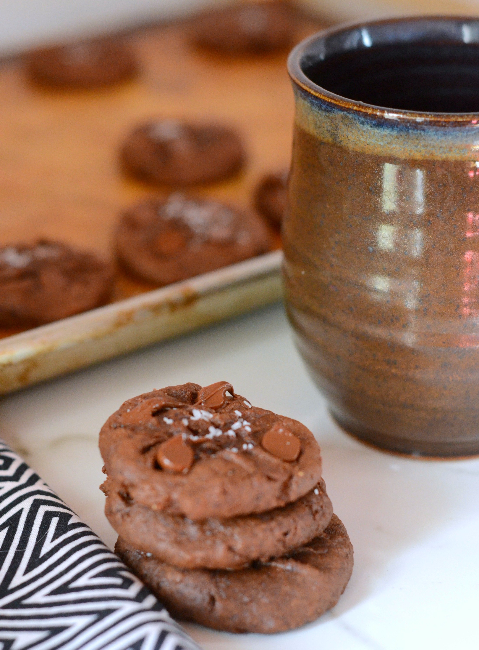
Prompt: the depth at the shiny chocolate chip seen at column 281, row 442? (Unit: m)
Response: 0.308

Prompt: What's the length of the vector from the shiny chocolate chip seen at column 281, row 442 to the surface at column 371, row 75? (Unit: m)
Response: 0.144

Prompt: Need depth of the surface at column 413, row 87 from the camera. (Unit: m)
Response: 0.390

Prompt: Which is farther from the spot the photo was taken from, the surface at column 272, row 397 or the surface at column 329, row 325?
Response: surface at column 272, row 397

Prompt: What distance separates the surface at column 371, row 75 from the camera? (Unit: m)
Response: 0.383

